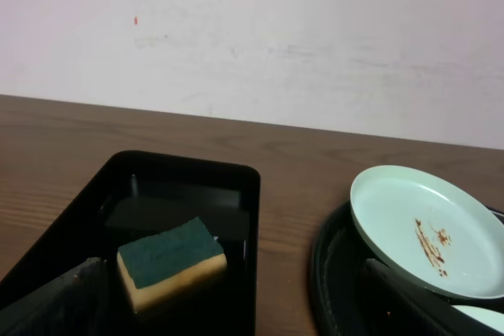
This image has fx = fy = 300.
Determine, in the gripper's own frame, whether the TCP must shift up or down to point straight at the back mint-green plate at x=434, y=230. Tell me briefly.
Go down.
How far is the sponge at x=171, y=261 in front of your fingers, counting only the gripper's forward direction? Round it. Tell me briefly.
13 cm along the approach axis.
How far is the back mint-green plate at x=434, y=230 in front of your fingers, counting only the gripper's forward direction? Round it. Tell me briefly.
21 cm along the approach axis.
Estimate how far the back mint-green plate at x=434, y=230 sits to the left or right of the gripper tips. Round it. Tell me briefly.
It comes to 24 cm to the right.
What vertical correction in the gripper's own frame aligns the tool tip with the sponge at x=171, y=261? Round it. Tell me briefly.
Shift 12 cm down.
